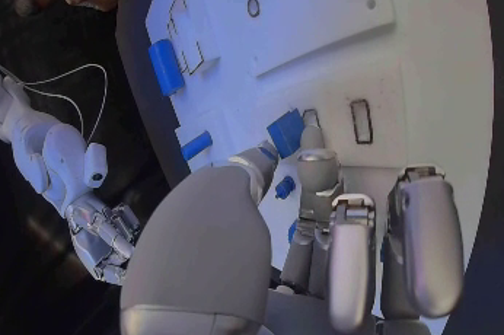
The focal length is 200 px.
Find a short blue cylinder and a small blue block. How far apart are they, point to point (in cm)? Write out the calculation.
Short blue cylinder: at (194, 147), depth ≈ 22.5 cm
Small blue block: at (162, 54), depth ≈ 21.1 cm
Gap in the image plane ≈ 10.7 cm
Depth gap = 22.5 - 21.1 = 1.4 cm
Distance = √(gap in the image plane² + depth gap²) = √(10.7² + 1.4²) = 10.8 cm
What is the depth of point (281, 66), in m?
0.142
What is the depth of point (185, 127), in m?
0.289
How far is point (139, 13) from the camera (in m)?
0.259
